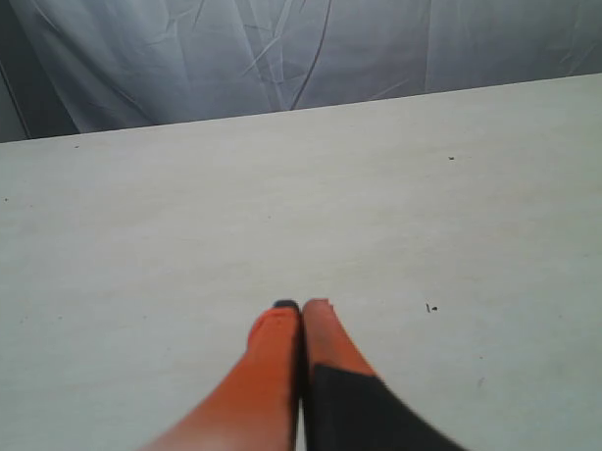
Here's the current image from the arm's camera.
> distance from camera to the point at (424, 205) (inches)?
18.5
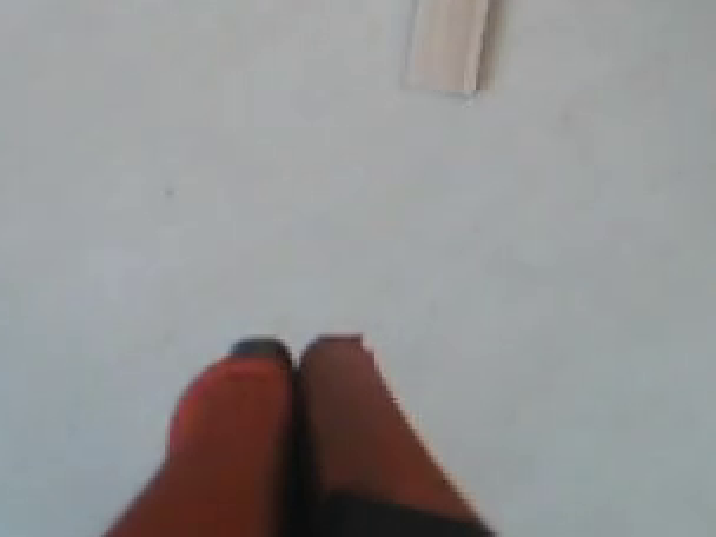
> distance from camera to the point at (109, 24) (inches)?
11.3
